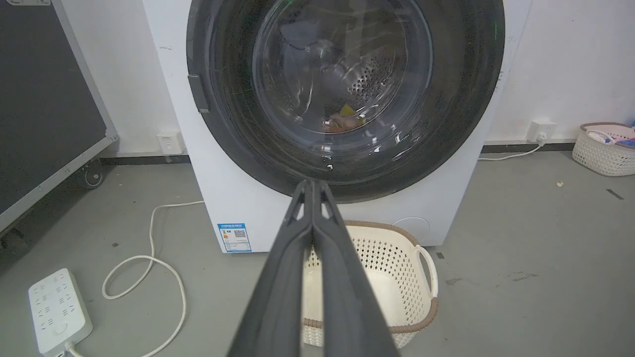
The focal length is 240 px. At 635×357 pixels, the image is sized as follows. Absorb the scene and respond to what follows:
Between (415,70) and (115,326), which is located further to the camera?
(115,326)

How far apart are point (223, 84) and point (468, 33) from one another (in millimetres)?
391

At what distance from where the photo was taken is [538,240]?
0.702m

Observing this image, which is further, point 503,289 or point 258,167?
point 503,289

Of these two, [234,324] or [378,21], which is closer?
[378,21]

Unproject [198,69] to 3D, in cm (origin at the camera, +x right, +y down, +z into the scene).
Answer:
(-18.6, -16.4, 37.7)

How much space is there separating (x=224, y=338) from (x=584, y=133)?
1.540m

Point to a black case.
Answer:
(44, 89)

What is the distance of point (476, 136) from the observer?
481mm

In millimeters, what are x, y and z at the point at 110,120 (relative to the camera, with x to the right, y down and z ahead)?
(-889, -228, 1014)

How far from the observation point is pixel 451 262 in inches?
25.80

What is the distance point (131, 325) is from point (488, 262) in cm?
91.5

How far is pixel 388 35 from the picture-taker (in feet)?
1.319

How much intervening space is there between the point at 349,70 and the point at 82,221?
1.046 meters

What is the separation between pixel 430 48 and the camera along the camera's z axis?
400 millimetres

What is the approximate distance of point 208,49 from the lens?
0.365m

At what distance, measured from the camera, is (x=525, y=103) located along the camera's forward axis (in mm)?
996

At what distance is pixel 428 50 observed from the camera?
40.6cm
